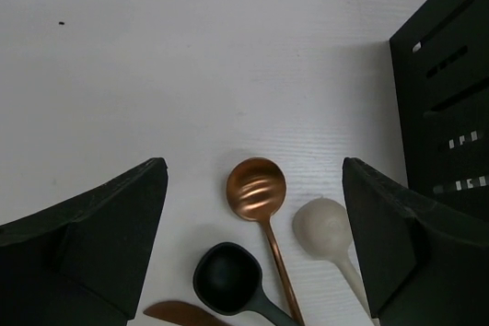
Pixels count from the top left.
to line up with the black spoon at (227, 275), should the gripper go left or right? left
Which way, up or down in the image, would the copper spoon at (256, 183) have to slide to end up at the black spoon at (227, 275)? down
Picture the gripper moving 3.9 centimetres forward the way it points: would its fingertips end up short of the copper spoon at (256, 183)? yes
